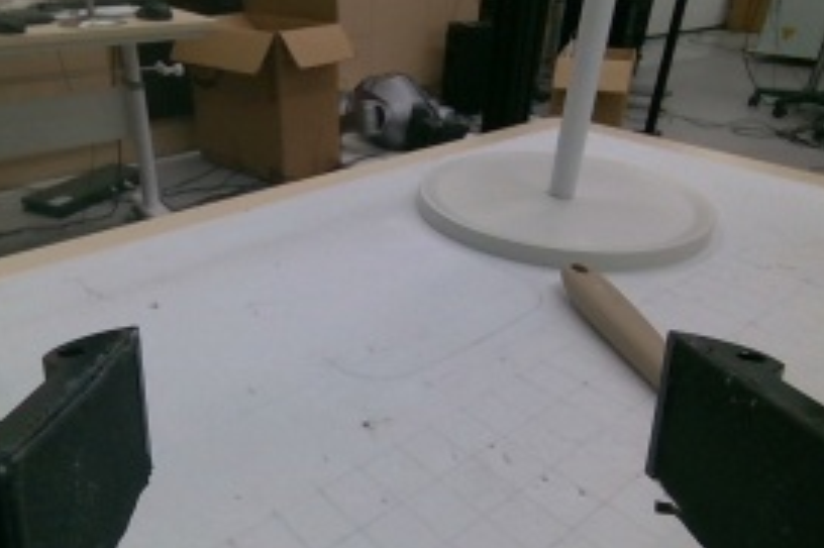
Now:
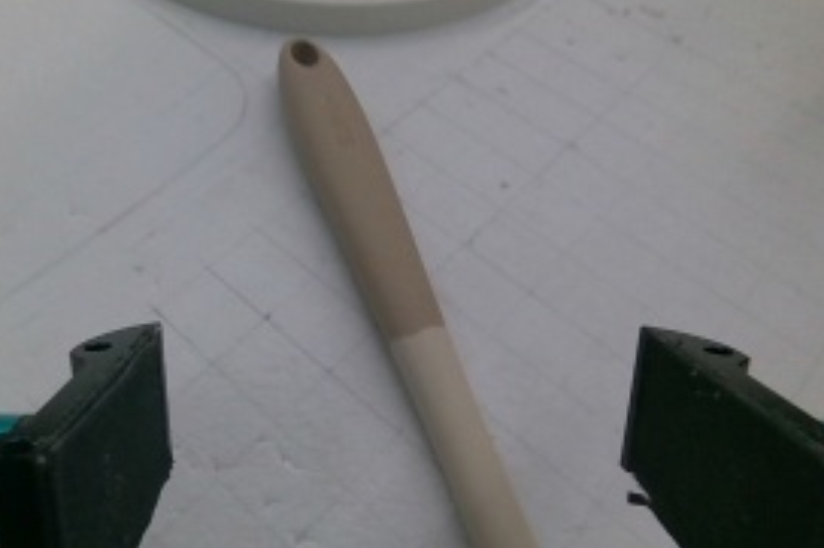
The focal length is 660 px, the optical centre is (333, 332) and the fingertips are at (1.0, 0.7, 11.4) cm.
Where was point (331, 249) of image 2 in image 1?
[616, 358]
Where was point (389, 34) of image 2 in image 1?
[617, 270]
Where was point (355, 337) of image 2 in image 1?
[643, 396]
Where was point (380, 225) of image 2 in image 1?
[650, 338]
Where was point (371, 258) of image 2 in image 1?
[648, 353]
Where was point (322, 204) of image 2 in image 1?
[606, 335]
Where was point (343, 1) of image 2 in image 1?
[588, 250]
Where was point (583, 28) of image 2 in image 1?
[742, 273]
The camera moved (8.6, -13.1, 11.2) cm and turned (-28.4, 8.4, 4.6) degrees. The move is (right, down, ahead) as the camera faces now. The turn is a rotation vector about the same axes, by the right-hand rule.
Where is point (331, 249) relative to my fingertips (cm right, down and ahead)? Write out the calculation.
Match in image 1: (616, 358)
Lens distortion: small
Without the rotation = (616, 358) rotated by (28.4, -8.4, -4.6) degrees = (519, -6)
Disparity in y = -6 - 249 = -255 px
Pixels from centre = -6 - 332 = -338 px
Depth = (focal length * move down - pixels from centre * move ahead) / disparity = (660 * (-13.1) - (-338) * 11.2) / (-255) = (-8646 - (-3785.6)) / (-255) = -4860.4 / (-255) = 19.1 cm
Right of the camera = (x - centre x) * depth / focal length = (331 - 333) * 19.1 / 660 = -0.1 cm
Down from the camera = (y - centre y) * depth / focal length = (249 - 332) * 19.1 / 660 = -2.4 cm
From the fingertips = (right, down, depth) - fingertips = (-0.1, -2.4, 19.1) - (1.0, 0.7, 11.4) = (-1.1, -3.1, 7.7) cm
Between the fingers? no
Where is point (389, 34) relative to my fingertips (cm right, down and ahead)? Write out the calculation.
Match in image 1: (617, 270)
Lens distortion: small
Without the rotation = (617, 270) rotated by (28.4, -8.4, -4.6) degrees = (530, -119)
Disparity in y = -119 - 34 = -153 px
Pixels from centre = -119 - 332 = -451 px
Depth = (focal length * move down - pixels from centre * move ahead) / disparity = (660 * (-13.1) - (-451) * 11.2) / (-153) = (-8646 - (-5051.2)) / (-153) = -3594.8 / (-153) = 23.5 cm
Right of the camera = (x - centre x) * depth / focal length = (389 - 333) * 23.5 / 660 = 2.0 cm
Down from the camera = (y - centre y) * depth / focal length = (34 - 332) * 23.5 / 660 = -10.6 cm
From the fingertips = (right, down, depth) - fingertips = (2.0, -10.6, 23.5) - (1.0, 0.7, 11.4) = (1.0, -11.3, 12.1) cm
Between the fingers? no
